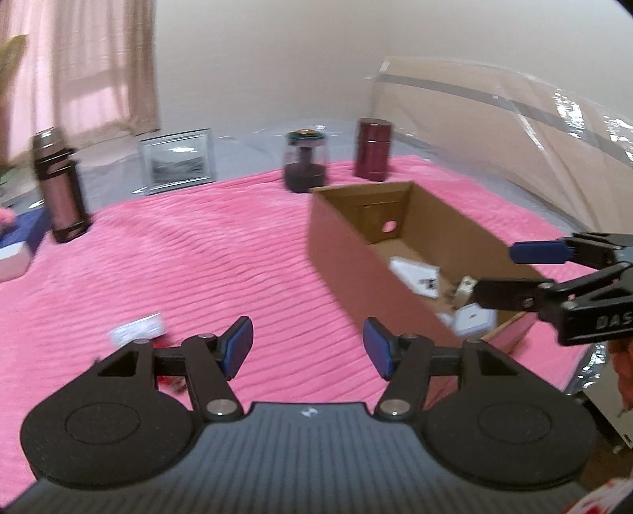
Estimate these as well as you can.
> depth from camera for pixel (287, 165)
77.0 centimeters.
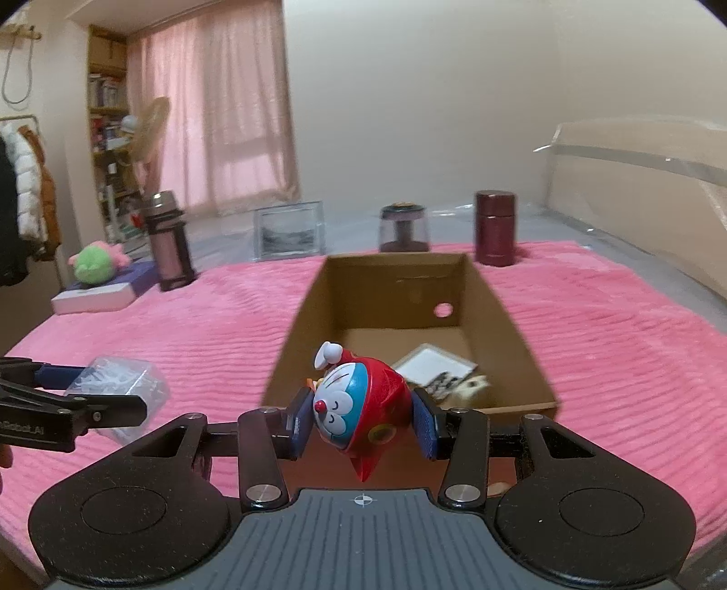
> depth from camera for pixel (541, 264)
77.4 centimeters.
